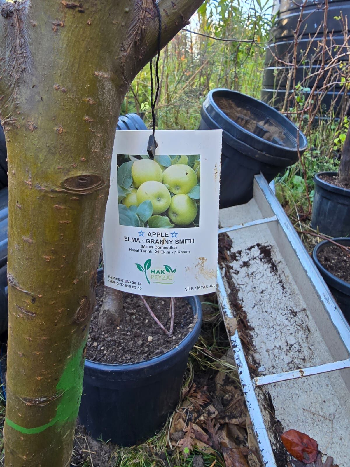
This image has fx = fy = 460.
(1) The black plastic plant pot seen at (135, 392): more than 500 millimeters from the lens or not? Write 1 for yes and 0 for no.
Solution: 1
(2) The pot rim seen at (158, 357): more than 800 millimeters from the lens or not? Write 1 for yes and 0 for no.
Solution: 1
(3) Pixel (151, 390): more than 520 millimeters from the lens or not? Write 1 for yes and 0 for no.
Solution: 1
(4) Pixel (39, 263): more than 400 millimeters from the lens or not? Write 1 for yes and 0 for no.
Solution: 1
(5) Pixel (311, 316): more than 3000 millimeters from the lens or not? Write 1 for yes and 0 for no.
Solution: 0
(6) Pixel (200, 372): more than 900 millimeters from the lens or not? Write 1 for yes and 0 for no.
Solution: 1
